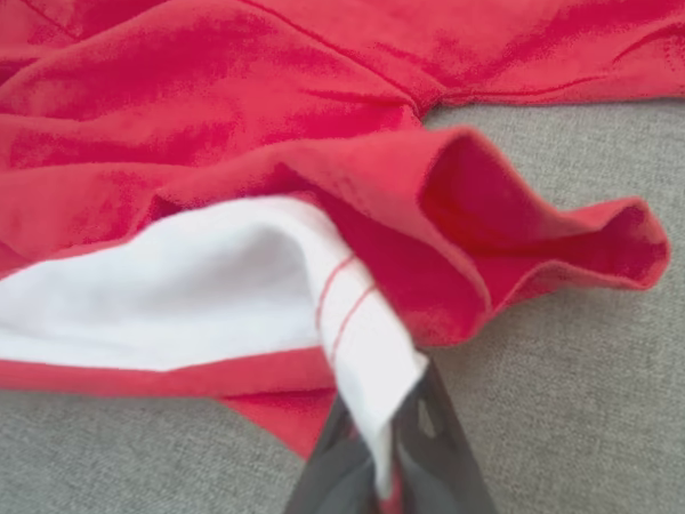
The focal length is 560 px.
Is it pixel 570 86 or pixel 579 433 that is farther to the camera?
pixel 570 86

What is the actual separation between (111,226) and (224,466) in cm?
7.6

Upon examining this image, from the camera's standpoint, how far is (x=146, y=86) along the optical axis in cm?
18.5

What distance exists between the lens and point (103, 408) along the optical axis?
0.14 metres

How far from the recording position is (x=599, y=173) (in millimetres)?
150

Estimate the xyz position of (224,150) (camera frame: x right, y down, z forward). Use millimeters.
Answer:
(-34, -31, 172)

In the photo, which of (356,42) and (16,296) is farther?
(356,42)

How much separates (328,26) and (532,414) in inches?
4.93

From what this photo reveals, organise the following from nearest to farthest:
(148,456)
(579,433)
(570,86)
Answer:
(579,433)
(148,456)
(570,86)

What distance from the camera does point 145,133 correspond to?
17.8 cm

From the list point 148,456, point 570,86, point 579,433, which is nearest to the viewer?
point 579,433

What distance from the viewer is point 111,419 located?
14.0cm

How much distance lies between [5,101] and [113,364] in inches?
4.05

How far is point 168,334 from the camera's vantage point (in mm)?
133

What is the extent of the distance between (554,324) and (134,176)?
0.396ft

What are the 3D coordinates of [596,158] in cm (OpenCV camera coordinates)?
(7.1, -2.8, 15.3)

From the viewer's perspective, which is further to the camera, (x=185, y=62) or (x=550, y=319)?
(x=185, y=62)

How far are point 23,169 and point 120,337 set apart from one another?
7.4 cm

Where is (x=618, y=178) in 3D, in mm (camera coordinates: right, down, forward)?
(75, -21, 147)

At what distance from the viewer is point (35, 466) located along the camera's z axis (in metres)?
0.14

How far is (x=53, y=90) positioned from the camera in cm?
18.8

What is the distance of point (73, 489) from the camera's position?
0.13 meters

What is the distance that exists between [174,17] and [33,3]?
60mm
